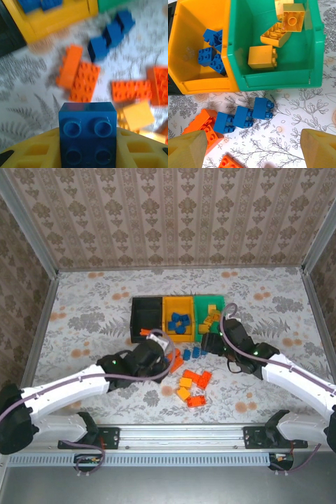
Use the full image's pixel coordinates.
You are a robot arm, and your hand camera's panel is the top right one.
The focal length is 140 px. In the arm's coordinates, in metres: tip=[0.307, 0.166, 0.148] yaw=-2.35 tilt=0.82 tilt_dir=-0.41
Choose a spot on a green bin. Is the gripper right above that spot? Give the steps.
Green bin: at (278, 80)
Where the gripper would land: (284, 131)
Gap right in the picture: about 0.005 m (measured in the arm's xy plane; from this camera angle, the point appears left of the landing spot)
Gap up in the picture: about 0.069 m
Picture right, in the arm's axes = (cos(yaw), sin(yaw)) = (cos(-2.35), sin(-2.35)) = (-0.703, -0.711)
Picture up, in the arm's axes = (-sin(yaw), cos(yaw)) = (0.711, -0.703)
Move = gap right * picture right + gap up * picture up = 0.005 * (-0.703, -0.711) + 0.069 * (0.711, -0.703) = (0.046, -0.052) m
Goal = tip + move = (0.307, 0.166) + (0.046, -0.052) = (0.353, 0.114) m
Distance to move = sqrt(0.046^2 + (-0.052)^2) = 0.069 m
Lined up (within 0.02 m)? 0.069 >= 0.02, so no
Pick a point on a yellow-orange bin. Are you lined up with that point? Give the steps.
Yellow-orange bin: at (205, 85)
Where the gripper would land: (284, 131)
Gap right in the picture: about -0.121 m
Gap up in the picture: about 0.077 m
Picture right, in the arm's axes = (cos(yaw), sin(yaw)) = (cos(-2.35), sin(-2.35)) = (-0.703, -0.711)
Picture up, in the arm's axes = (-sin(yaw), cos(yaw)) = (0.711, -0.703)
Move = gap right * picture right + gap up * picture up = -0.121 * (-0.703, -0.711) + 0.077 * (0.711, -0.703) = (0.140, 0.032) m
Goal = tip + move = (0.307, 0.166) + (0.140, 0.032) = (0.447, 0.198) m
Distance to move = sqrt(0.140^2 + 0.032^2) = 0.144 m
Lined up (within 0.02 m)? 0.144 >= 0.02, so no
